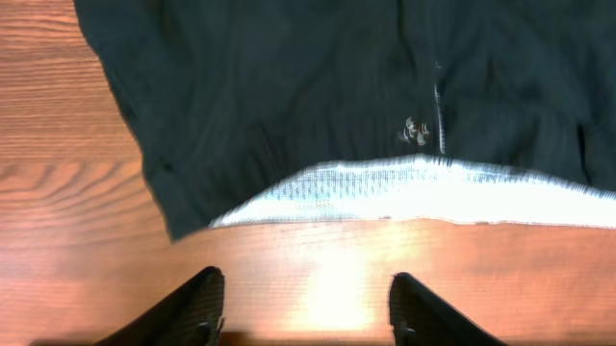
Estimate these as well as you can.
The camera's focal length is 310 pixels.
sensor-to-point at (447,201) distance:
246 millimeters.
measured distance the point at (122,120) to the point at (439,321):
262 millimeters.
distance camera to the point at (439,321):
63 millimeters.
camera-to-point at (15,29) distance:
226 millimeters.
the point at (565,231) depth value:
259 millimeters.
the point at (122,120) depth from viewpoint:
245 millimeters.
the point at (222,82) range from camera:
228 millimeters.
